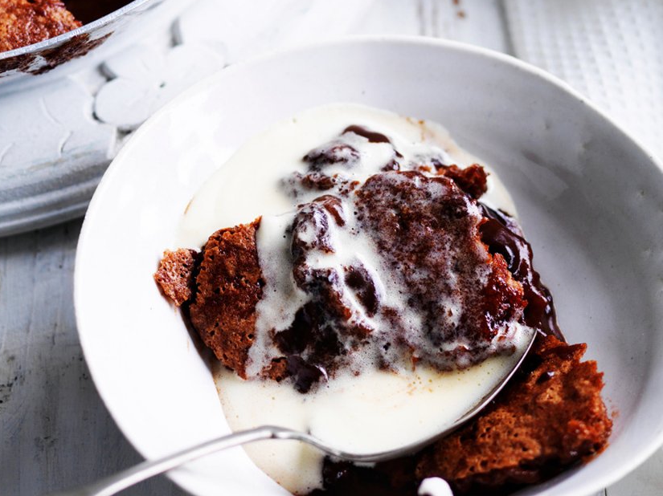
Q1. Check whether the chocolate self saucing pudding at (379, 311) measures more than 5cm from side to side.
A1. yes

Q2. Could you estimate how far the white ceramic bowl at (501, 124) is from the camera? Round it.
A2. 44cm

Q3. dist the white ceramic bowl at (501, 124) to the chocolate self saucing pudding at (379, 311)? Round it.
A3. 8cm

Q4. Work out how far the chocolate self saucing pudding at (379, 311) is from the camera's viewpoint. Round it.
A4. 39cm

